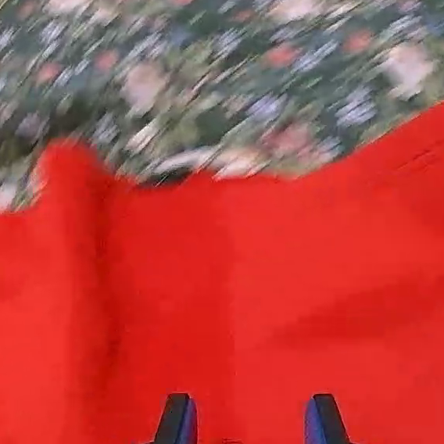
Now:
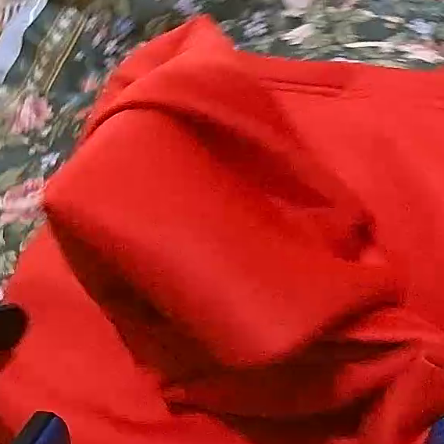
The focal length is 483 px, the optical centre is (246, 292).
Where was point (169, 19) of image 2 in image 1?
[17, 142]
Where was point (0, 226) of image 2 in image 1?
out of view
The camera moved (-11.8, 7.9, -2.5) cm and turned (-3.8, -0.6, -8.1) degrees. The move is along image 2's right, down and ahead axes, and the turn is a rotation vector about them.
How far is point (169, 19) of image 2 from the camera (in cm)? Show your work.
In image 1: (17, 142)
Lens distortion: too large to triangulate
Depth by eye ≈ 44.4 cm
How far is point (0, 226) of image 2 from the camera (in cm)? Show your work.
In image 1: out of view, so can't triangulate
Depth by eye ≈ 33.8 cm
